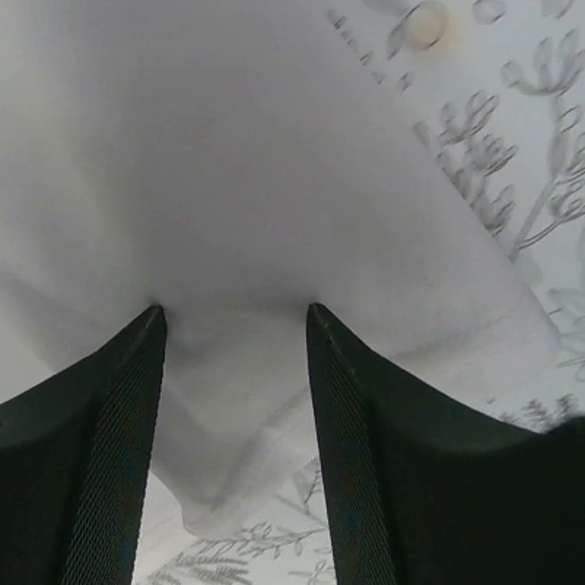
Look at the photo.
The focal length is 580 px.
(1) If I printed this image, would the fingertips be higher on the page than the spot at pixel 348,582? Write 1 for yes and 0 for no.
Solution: 1
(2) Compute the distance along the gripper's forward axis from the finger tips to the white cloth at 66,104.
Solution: Approximately 0.020 metres
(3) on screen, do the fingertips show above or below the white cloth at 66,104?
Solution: Below
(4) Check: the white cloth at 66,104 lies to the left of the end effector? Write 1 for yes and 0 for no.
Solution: 1
